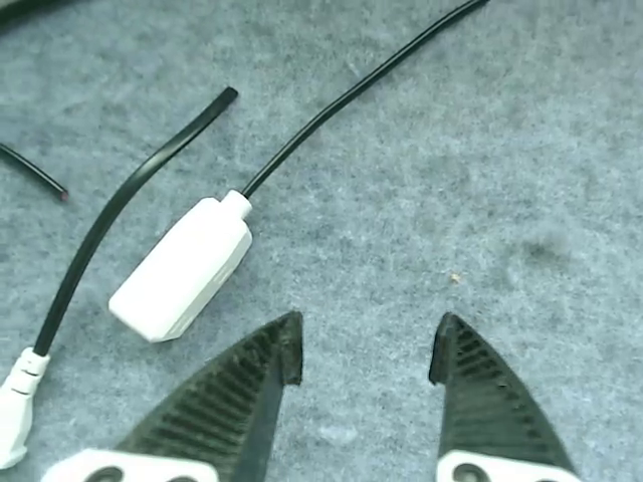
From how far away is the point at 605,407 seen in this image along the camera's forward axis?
17.4cm

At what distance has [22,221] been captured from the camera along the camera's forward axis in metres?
0.173

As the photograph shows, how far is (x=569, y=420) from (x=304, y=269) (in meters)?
0.116

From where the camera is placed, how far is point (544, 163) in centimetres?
18.4

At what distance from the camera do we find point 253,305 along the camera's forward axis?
174 millimetres

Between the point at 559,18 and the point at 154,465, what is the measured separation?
0.214 metres

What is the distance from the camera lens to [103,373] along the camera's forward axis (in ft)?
0.556

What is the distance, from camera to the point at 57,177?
175 mm

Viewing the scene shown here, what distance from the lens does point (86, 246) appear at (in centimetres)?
15.4

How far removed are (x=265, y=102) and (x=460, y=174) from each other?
8.3 cm

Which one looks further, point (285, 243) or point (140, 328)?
point (285, 243)

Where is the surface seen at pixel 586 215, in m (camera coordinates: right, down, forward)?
(0.101, -0.011, 0.182)

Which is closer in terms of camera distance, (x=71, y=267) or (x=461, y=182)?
(x=71, y=267)

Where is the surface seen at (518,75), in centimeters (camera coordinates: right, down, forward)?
(7.6, -6.8, 18.7)

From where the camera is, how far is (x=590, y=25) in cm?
19.0

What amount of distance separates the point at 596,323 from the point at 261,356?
5.43 inches

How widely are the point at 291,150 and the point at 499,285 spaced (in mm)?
97

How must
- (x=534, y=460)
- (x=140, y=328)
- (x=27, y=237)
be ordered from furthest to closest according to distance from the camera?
(x=27, y=237) > (x=140, y=328) > (x=534, y=460)

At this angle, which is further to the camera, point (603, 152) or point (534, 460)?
point (603, 152)

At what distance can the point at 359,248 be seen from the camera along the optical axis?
17.7 centimetres

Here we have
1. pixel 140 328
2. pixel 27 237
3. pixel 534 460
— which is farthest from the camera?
pixel 27 237

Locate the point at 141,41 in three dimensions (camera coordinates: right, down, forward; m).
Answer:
(-0.077, -0.080, 0.181)

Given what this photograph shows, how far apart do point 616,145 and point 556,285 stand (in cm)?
6.4
